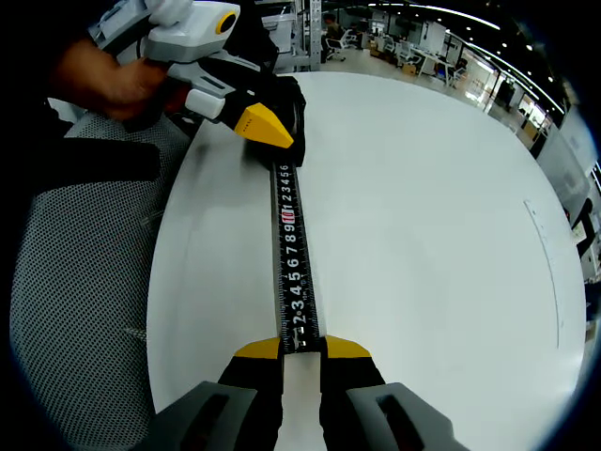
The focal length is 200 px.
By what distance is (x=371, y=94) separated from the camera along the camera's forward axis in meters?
0.290

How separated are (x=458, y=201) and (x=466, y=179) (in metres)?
0.056

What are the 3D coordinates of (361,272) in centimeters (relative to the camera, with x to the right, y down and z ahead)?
(4.5, 2.6, 14.7)

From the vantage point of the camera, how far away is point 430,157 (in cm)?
20.8

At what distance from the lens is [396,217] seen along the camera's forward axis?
0.168 metres

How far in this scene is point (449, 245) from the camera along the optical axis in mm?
155

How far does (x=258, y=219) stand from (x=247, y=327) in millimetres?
90

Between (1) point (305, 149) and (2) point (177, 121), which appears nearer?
(1) point (305, 149)

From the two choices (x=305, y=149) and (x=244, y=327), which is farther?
(x=305, y=149)

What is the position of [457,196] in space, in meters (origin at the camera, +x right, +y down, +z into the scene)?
(0.185, -0.050, 0.181)

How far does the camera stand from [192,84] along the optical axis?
4.48 inches

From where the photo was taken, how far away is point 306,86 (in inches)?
12.40

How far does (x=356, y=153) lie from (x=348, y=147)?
0.014 meters

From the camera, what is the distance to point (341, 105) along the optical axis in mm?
260

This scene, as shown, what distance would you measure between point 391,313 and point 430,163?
0.194 meters

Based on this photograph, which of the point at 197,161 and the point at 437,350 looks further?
the point at 197,161

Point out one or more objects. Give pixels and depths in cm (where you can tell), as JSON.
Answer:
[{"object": "blade", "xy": [289, 244], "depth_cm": 13.8}, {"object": "grey mesh chair", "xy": [76, 311]}]

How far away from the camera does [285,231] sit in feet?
0.474
